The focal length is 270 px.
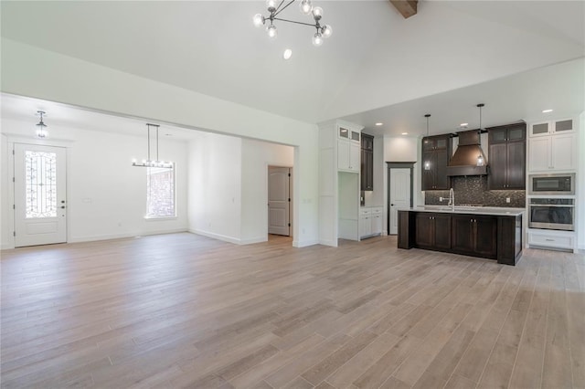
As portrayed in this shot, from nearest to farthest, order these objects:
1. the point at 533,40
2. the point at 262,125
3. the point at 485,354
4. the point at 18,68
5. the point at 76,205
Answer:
the point at 485,354 → the point at 18,68 → the point at 533,40 → the point at 262,125 → the point at 76,205

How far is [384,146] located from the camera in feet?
26.9

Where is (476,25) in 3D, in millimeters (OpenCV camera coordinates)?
(2733, -2516, 3934)

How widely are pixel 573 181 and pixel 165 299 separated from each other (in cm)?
836

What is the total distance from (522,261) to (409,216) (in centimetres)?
212

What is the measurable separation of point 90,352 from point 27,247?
253 inches

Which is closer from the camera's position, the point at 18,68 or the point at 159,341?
the point at 159,341

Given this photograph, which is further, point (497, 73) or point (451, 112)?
point (451, 112)

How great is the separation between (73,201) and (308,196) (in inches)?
249

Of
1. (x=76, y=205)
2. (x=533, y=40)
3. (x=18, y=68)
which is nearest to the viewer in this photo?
(x=18, y=68)

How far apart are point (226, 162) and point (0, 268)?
4.74 meters

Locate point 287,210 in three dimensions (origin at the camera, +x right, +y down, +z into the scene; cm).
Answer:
(-16, 50, 836)

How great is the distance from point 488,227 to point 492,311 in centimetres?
274

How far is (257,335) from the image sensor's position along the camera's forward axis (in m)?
2.48

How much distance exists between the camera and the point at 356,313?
292 cm

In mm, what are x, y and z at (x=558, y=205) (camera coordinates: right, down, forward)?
(5963, 257, 5953)

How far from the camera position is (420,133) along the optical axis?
7812mm

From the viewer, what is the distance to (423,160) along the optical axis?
8227 mm

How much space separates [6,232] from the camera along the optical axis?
6301 millimetres

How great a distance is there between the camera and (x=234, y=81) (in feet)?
15.1

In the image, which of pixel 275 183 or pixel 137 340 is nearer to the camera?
pixel 137 340

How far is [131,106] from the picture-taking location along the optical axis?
3785 mm

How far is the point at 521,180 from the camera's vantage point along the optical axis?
21.5 ft
